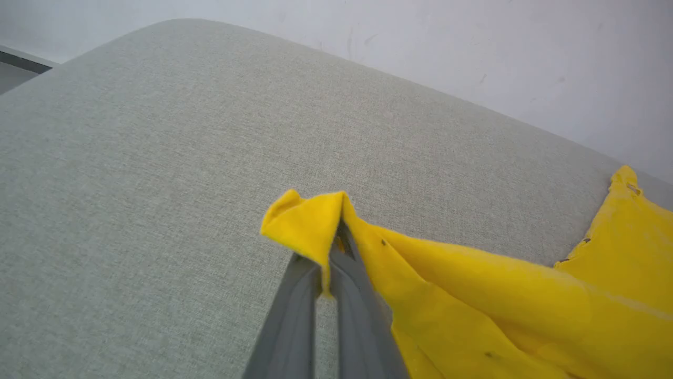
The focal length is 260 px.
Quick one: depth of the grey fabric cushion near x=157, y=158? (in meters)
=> 0.188 m
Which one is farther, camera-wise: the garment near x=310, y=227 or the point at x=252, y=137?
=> the point at x=252, y=137
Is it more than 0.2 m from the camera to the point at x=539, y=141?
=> yes
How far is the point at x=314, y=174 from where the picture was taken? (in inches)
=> 8.0 in
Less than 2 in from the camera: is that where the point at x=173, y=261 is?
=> no
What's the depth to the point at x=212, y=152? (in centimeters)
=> 19.9 cm
